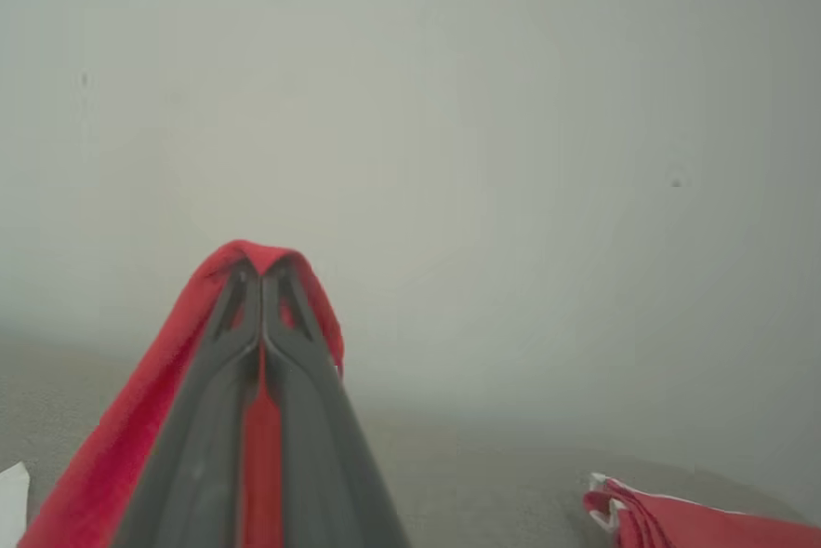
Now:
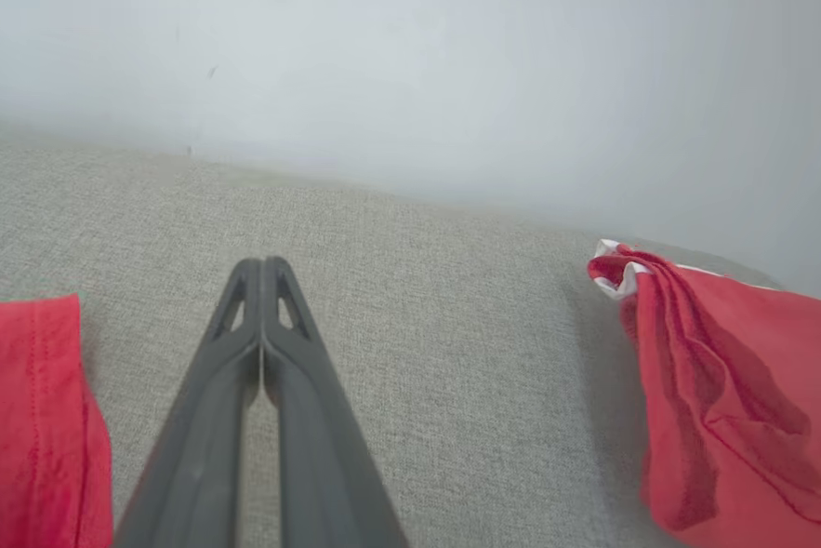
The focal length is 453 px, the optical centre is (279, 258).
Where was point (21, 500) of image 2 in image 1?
out of view
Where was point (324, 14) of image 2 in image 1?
[341, 276]
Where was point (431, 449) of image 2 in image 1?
out of view
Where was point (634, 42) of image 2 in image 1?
[587, 295]
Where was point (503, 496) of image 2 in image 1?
out of view
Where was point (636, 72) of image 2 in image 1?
[594, 316]
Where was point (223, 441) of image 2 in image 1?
on the gripper
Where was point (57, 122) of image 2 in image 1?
[113, 349]
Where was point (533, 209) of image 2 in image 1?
[535, 428]
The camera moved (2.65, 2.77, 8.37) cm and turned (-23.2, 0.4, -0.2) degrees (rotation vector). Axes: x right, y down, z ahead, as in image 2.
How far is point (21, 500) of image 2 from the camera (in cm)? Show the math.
In image 1: out of view, so can't triangulate
Depth ≈ 14.6 cm
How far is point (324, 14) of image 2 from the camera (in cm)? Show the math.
In image 1: (341, 276)
Lens distortion: small
Without the rotation = (341, 276) rotated by (23.2, -0.4, 0.2) degrees = (342, 85)
Shift in y = 85 - 14 = 71 px
Pixels from centre = 85 - 258 = -173 px
Depth = (focal length · move down - pixels from centre · move ahead) / shift = (453 · 2.77 - (-173) · 8.37) / 71 = (1254.81 - (-1448.01)) / 71 = 2702.82 / 71 = 38.1 cm
